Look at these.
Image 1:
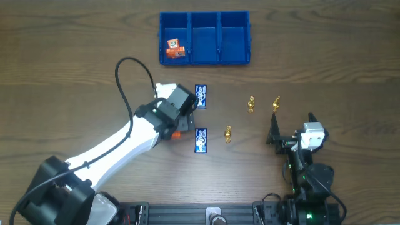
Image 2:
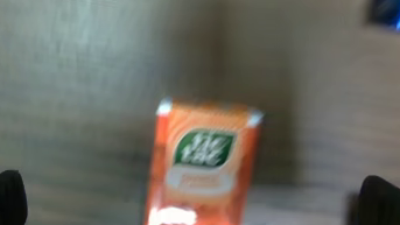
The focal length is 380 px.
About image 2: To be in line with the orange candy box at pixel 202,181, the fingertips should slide 0.5 cm to the right.
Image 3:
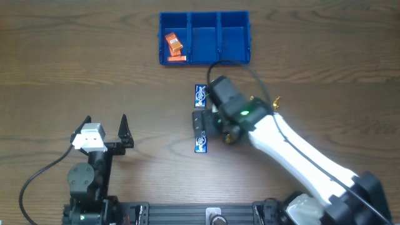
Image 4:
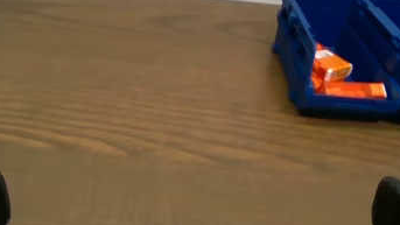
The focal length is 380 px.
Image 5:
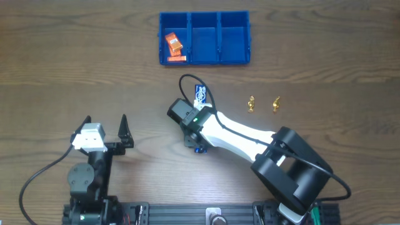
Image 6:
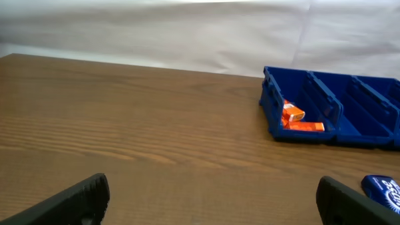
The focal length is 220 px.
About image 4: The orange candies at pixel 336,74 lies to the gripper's right.
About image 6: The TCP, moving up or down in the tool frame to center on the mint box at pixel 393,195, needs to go 14.5 cm down.
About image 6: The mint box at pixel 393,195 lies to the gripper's right.
